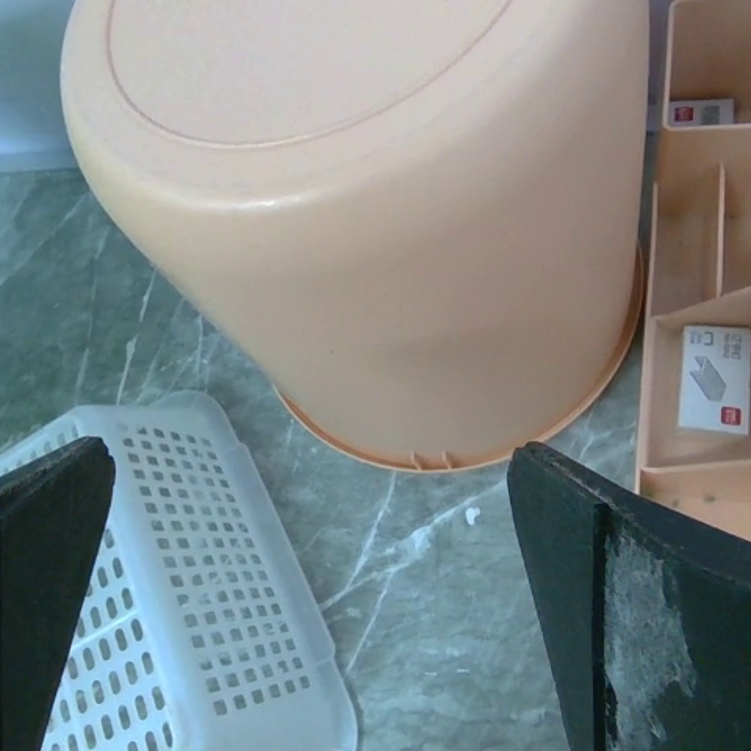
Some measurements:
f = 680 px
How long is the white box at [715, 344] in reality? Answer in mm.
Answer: Around 52 mm, longest side.
